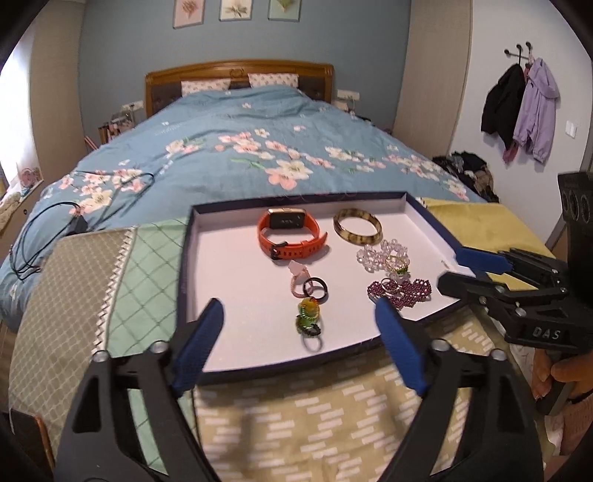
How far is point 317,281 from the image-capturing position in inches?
8.23

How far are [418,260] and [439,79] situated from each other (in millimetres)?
2282

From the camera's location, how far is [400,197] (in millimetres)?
315

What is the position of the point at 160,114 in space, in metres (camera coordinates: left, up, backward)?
(0.989, 0.889, -1.229)

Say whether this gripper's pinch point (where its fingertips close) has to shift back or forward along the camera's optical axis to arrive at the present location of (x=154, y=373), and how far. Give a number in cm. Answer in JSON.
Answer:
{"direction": "back", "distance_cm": 7.9}

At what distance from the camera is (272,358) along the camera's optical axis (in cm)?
15.0

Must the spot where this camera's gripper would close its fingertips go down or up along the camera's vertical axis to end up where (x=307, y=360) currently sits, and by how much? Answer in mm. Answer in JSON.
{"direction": "down", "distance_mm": 40}

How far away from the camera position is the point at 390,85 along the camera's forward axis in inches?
78.16

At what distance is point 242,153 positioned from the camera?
55.2 cm

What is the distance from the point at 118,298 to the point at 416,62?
2811 millimetres

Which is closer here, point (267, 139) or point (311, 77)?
point (267, 139)

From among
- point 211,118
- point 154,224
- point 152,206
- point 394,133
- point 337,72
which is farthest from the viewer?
point 394,133

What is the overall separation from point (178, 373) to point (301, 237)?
0.682 ft

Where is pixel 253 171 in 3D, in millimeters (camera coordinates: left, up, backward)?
(101, 151, -488)

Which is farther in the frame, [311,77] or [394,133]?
[394,133]

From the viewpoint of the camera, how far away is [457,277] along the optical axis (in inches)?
5.15

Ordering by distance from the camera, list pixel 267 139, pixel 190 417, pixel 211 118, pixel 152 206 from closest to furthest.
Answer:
pixel 190 417
pixel 152 206
pixel 267 139
pixel 211 118

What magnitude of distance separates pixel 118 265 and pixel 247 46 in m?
2.26

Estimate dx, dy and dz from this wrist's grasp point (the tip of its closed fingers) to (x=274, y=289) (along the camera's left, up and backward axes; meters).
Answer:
(0.022, -0.010, -0.068)

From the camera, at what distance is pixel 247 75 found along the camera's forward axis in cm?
163.0

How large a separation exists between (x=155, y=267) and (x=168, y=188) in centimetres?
29.3

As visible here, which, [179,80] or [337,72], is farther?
[337,72]

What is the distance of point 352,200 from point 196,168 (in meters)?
0.38

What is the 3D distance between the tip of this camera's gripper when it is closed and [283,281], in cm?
7.8

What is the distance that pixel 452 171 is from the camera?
1.36 meters

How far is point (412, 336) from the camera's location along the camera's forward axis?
72 millimetres

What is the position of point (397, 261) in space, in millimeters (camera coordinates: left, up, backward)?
(-107, -25, -234)
